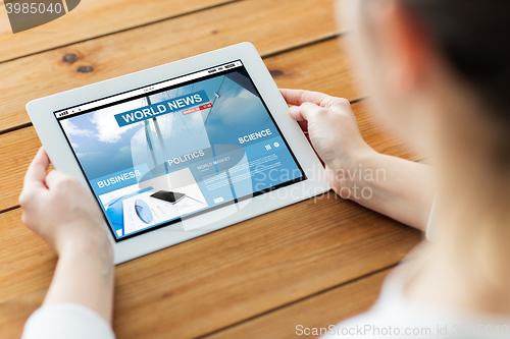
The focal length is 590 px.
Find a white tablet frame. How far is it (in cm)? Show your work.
Pixel: (165, 73)
Opposite edges: (35, 126), (320, 163)
Size in pixels = √((320 - 35)² + (163 - 126)²) = 287 px
Real size ≈ 29.7 cm
Distance from the camera = focal length · real size / size in pixels = 590 · 29.7 / 287 = 61.1 cm
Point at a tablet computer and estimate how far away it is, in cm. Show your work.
Pixel: (180, 149)
Opposite edges: (45, 147), (310, 147)
Size in pixels = 310 - 45 = 265 px
Real size ≈ 27.0 cm
Distance from the camera = focal length · real size / size in pixels = 590 · 27.0 / 265 = 60.1 cm
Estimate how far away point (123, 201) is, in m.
0.565
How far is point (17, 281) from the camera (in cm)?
54.6
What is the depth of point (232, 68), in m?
0.638
